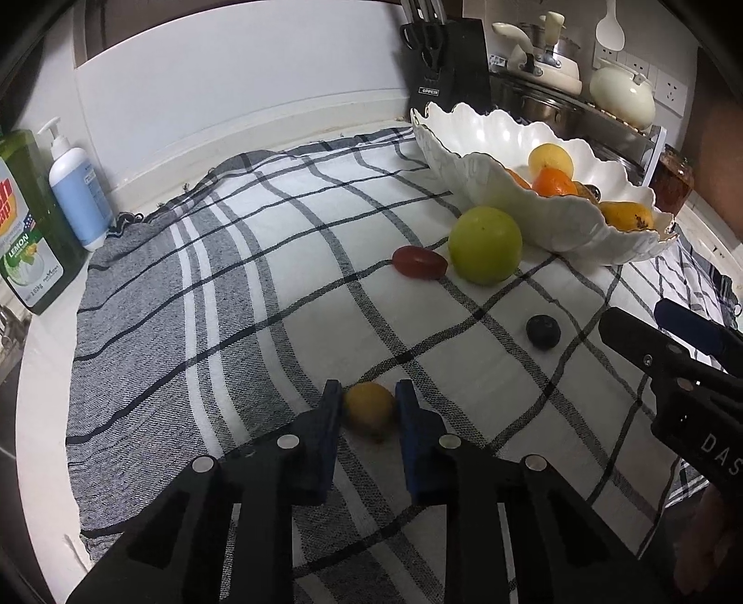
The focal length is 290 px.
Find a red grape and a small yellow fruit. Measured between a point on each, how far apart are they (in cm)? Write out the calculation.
Red grape: at (419, 263), depth ~ 16.7 cm
Small yellow fruit: at (369, 409), depth ~ 10.8 cm
Offset in the image plane ~ 7.4 cm
Depth offset = 16.7 - 10.8 = 5.9 cm
Total distance = sqrt(offset in the image plane**2 + depth offset**2) = sqrt(7.4**2 + 5.9**2) = 9.5 cm
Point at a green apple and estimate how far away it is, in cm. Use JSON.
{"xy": [485, 245], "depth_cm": 14.9}
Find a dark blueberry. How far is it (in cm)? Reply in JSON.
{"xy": [544, 331], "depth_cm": 13.6}
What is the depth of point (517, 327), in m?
0.151
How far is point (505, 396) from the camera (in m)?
0.126
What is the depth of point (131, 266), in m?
0.193
